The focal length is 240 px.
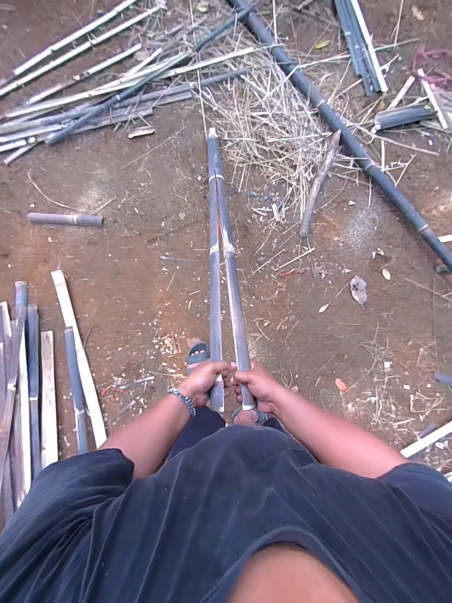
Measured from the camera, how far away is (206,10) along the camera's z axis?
1443 mm

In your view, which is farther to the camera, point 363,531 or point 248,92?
point 248,92

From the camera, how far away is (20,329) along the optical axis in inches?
48.84

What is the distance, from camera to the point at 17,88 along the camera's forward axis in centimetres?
139.8

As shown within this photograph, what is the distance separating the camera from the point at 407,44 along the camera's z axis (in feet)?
4.669

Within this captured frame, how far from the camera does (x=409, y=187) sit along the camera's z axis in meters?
1.348

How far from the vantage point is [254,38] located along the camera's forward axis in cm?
140.1

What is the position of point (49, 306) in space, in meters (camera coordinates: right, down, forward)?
(-0.949, 0.025, 1.307)

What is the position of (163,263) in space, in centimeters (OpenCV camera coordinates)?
(-34.4, -21.1, 133.8)

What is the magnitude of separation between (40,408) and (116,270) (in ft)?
2.579

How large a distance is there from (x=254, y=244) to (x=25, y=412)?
4.711 feet

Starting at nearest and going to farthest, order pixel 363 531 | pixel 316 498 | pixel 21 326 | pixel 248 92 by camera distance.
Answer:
pixel 363 531 → pixel 316 498 → pixel 21 326 → pixel 248 92

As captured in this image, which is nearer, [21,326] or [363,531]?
[363,531]

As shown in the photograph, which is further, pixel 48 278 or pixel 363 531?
pixel 48 278

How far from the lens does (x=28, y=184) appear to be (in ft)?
4.423

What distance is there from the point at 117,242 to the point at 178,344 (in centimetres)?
65.1

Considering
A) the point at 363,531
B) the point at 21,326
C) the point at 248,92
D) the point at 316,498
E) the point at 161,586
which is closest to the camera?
the point at 161,586

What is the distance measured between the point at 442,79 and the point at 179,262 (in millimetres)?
1858

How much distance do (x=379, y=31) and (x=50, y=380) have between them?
8.943ft

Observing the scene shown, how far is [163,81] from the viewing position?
1.411 metres

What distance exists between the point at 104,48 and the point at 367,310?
2150mm

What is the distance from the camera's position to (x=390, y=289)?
131.1cm

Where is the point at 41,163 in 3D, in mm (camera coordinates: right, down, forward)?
(-1039, -777, 1367)
